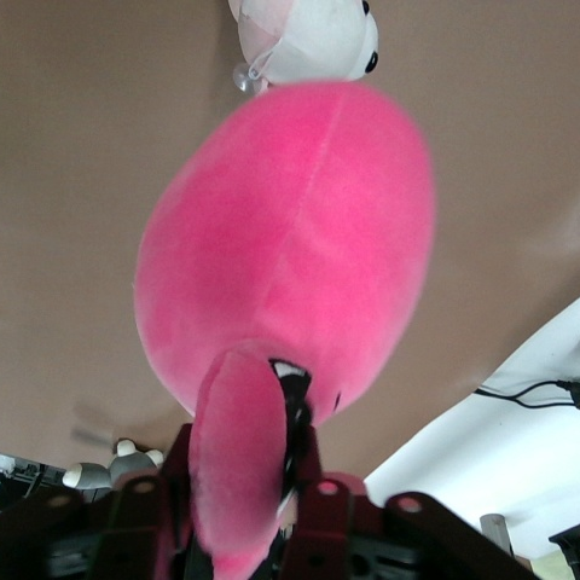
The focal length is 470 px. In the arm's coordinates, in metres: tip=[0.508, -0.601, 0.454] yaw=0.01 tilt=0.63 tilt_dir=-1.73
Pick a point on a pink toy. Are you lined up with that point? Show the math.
Pink toy: pixel (288, 241)
Spot straight below the gripper: (313, 83)
Offset right in the picture ≈ 0.009 m (measured parallel to the ground, though from here the point appears left of the landing spot)
Offset up in the picture ≈ 0.056 m (measured parallel to the ground, though from here the point appears below the landing spot)
Picture right, in the arm's axes = (cos(yaw), sin(yaw)) = (cos(0.01), sin(0.01)) = (1.000, 0.010)
Picture up, in the arm's axes = (-sin(yaw), cos(yaw)) = (-0.010, 1.000)
Move = offset right × picture right + offset up × picture up = 0.009 × (1.000, 0.010) + 0.056 × (-0.010, 1.000) = (0.008, 0.056) m
New position = tip + move = (0.508, -0.601) + (0.008, 0.056) = (0.516, -0.545) m
Length of the move = √(0.008² + 0.056²) = 0.057 m
Lined up (within 0.02 m)? 0.057 ≥ 0.02, so no
